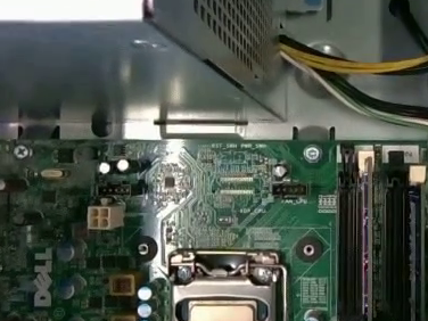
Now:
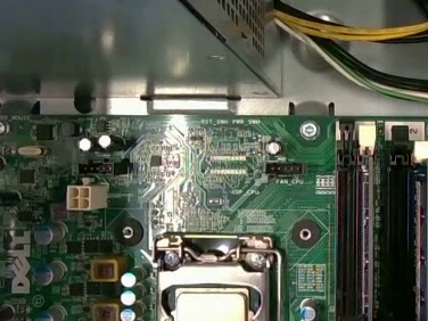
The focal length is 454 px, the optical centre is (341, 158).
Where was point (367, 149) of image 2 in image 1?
[366, 173]
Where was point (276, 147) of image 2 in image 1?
[281, 170]
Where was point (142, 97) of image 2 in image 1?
[156, 122]
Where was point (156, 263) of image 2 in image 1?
[170, 277]
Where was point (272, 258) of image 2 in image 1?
[278, 273]
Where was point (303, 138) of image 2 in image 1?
[306, 161]
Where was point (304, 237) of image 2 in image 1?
[308, 252]
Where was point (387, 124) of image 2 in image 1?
[384, 148]
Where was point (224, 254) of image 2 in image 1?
[234, 269]
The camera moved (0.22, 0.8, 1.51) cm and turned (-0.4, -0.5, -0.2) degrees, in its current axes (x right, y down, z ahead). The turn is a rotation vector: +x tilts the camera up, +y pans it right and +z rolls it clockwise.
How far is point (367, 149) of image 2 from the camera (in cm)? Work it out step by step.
Same point in image 1: (366, 173)
Lens distortion: small
Corrected for the turn = (366, 173) rotated by (0.4, 0.5, 0.2) degrees = (370, 170)
Parallax in y = 170 − 149 = 21 px
Pixels from centre = 170 − 158 = 12 px
Depth = (focal length × move down − pixels from centre × move ahead) / parallax = (454 × 0.8 − 12 × 1.51) / 21 = (363.2 − 18.12) / 21 = 345.08 / 21 = 16.4 cm
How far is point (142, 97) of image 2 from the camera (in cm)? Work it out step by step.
Same point in image 1: (156, 122)
Lens distortion: small
Corrected for the turn = (156, 122) rotated by (0.4, 0.5, 0.2) degrees = (161, 118)
Parallax in y = 118 − 97 = 21 px
Pixels from centre = 118 − 158 = -40 px
Depth = (focal length × move down − pixels from centre × move ahead) / parallax = (454 × 0.8 − (-40) × 1.51) / 21 = (363.2 − (-60.4)) / 21 = 423.6 / 21 = 20.2 cm
